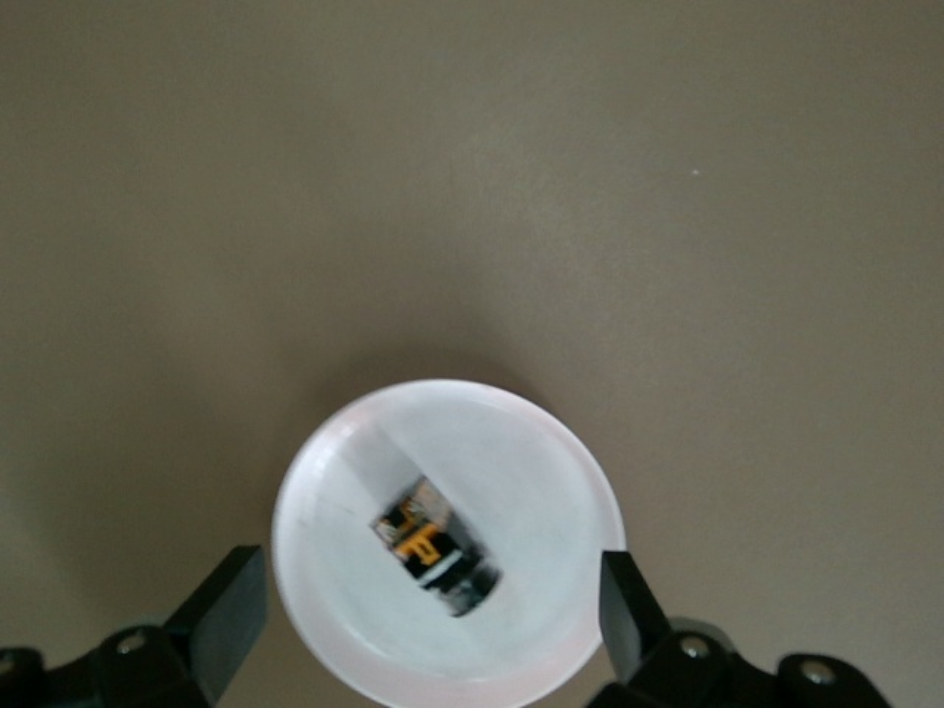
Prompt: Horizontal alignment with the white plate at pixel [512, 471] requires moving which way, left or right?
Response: right

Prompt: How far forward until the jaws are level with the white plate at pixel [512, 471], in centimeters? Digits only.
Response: 13.8

